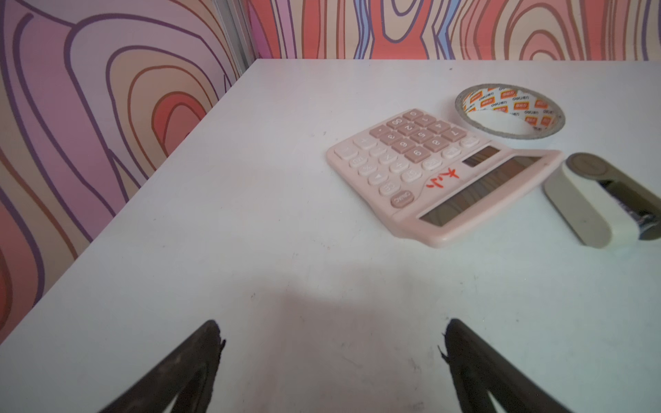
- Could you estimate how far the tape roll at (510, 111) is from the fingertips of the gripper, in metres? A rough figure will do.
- Close to 0.29 metres.
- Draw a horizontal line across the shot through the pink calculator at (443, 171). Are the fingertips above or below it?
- The fingertips appear below the pink calculator at (443, 171) in the shot.
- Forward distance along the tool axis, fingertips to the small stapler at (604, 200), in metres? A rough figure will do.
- The small stapler at (604, 200) is 0.08 metres ahead.
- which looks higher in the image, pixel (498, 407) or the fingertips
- The fingertips are higher in the image.
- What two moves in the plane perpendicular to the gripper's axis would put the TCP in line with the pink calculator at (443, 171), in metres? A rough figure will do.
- It's 0.09 metres right and 0.03 metres up in the gripper's frame.
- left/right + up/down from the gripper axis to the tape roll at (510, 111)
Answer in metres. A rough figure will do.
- To center the tape roll at (510, 111) on the tool axis, the gripper moves 0.20 metres right and 0.06 metres up.
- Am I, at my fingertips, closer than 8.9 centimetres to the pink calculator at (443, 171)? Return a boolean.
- False
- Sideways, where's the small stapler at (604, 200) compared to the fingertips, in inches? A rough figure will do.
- That's 7 inches right.
